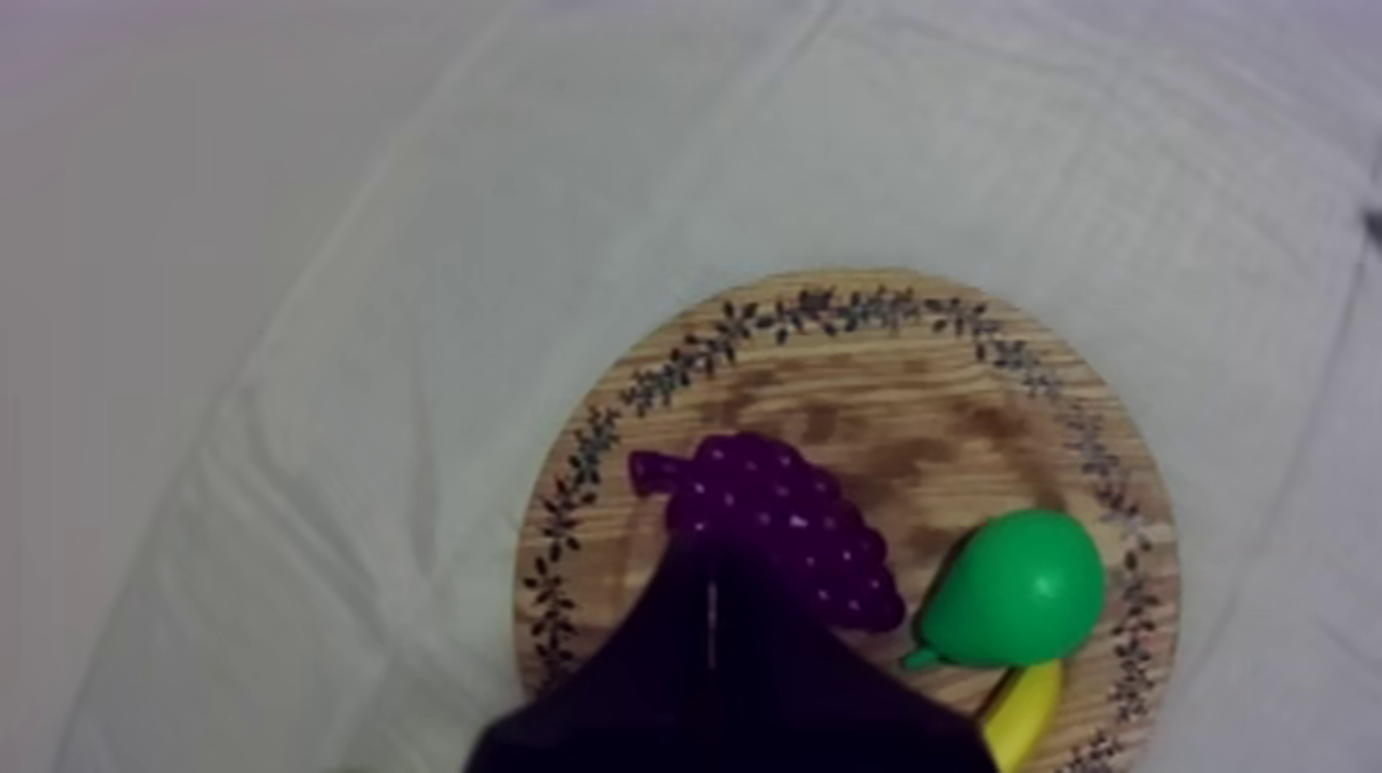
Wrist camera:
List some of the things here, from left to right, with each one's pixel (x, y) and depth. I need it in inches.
1. purple toy grapes: [757, 490], 13.1 in
2. round wooden board: [938, 408], 14.5 in
3. green toy pear: [1025, 589], 11.5 in
4. yellow toy banana: [1025, 704], 12.0 in

